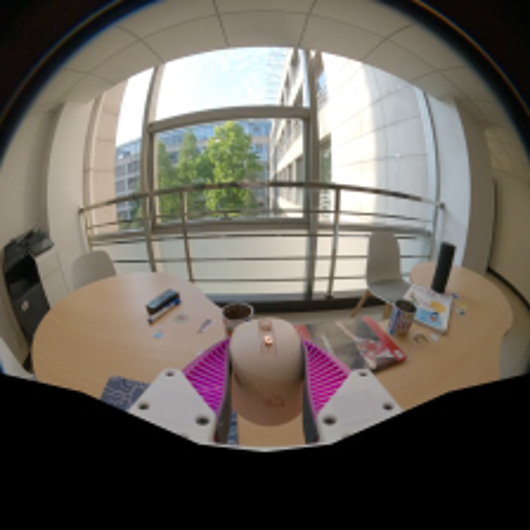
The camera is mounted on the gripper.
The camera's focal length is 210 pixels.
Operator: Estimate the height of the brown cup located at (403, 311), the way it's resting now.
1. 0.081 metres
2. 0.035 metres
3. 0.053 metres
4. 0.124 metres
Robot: 1.
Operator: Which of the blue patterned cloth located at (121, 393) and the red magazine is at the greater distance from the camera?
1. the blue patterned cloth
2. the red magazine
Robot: 2.
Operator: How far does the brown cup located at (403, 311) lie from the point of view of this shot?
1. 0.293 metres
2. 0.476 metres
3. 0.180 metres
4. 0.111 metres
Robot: 2.
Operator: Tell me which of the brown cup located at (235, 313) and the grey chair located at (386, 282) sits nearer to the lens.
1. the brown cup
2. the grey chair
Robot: 1.
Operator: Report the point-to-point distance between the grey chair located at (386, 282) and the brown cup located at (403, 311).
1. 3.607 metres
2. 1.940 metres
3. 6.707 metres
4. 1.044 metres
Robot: 4.
